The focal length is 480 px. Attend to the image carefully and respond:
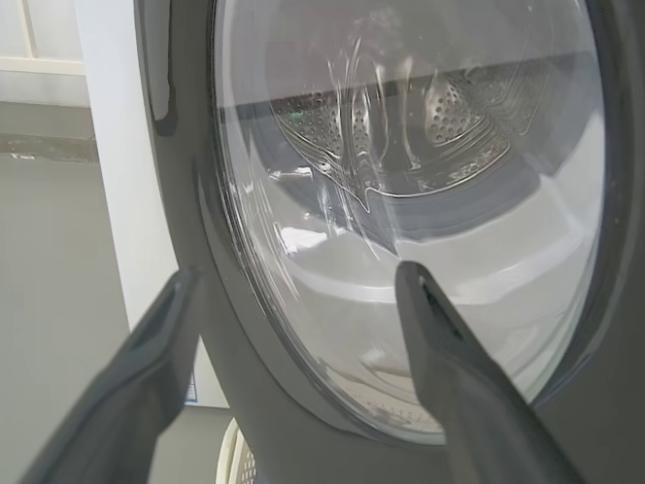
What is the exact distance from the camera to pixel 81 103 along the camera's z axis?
1.325 meters

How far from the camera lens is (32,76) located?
50.43 inches

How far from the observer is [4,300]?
2.569ft

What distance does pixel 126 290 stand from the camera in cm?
52.2

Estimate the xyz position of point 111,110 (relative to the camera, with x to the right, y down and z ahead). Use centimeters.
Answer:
(-18.9, -11.6, 41.3)

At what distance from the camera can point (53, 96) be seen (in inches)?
51.71

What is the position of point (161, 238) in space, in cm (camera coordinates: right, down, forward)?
(-16.3, -0.2, 48.3)

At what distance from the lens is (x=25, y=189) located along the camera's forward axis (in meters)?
1.093

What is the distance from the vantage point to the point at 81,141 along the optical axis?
3.888ft

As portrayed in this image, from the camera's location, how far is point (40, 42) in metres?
1.173

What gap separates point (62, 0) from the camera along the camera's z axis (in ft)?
3.651
